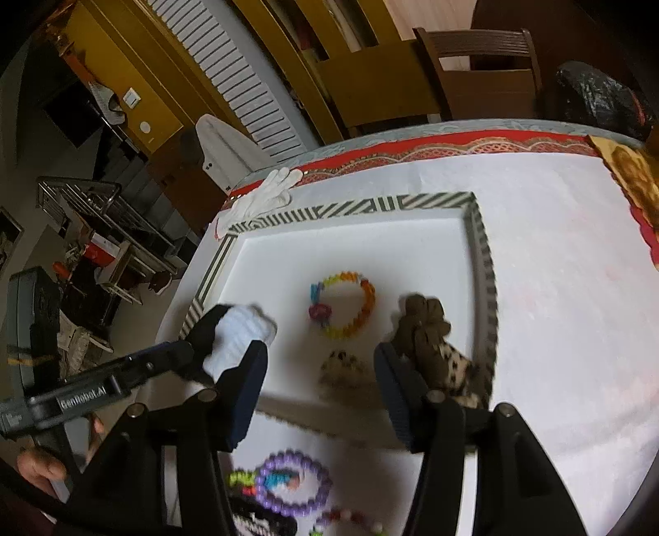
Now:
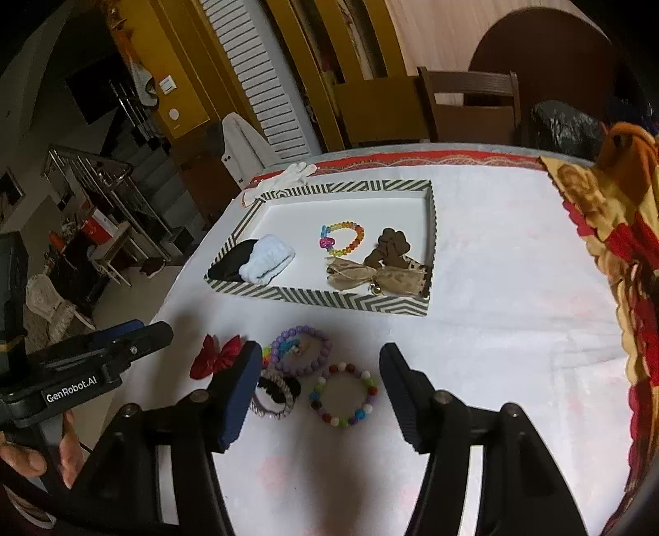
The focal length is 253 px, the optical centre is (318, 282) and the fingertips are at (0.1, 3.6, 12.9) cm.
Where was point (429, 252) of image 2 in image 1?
[480, 334]
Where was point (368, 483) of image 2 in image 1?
out of view
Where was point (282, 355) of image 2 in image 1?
[272, 486]
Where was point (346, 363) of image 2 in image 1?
[352, 511]
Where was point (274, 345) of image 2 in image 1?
[261, 472]
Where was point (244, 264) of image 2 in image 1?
[207, 357]
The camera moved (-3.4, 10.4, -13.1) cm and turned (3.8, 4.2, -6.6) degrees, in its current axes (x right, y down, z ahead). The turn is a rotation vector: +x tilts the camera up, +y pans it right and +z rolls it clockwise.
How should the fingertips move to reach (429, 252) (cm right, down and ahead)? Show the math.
Match in image 1: (480, 334)
Lens distortion: too large to triangulate
Depth ≈ 30.2 cm
Right of the camera ≈ 14.4 cm
Down from the camera ≈ -3.8 cm
Offset = (right, down, depth) - fingertips = (14.4, -3.8, 30.2) - (0.1, 3.6, 12.9) = (14.3, -7.4, 17.3) cm
If I closed now, would that point be between the fingertips? no
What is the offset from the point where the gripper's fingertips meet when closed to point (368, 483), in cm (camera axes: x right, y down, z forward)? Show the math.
Match in image 1: out of view, so can't triangulate
Depth ≈ 17.3 cm
Right of the camera ≈ 4.5 cm
Down from the camera ≈ 18.4 cm
Offset = (right, down, depth) - fingertips = (4.5, 18.4, 17.3) - (0.1, 3.6, 12.9) = (4.4, 14.8, 4.4) cm
If I closed now, would that point be between the fingertips? no
